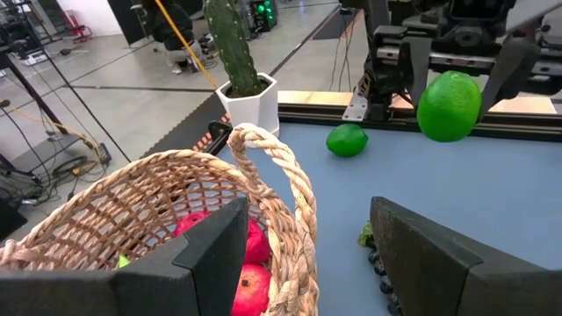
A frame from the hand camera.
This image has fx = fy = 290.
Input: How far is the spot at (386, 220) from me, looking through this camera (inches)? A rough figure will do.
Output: 4 inches
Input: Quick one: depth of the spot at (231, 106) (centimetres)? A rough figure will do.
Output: 64 centimetres
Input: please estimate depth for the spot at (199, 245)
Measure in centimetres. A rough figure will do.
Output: 7 centimetres
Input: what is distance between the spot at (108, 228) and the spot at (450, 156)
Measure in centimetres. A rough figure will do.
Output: 61 centimetres
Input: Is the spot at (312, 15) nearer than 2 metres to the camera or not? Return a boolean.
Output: false
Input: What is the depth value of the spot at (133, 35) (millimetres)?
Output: 5162 millimetres
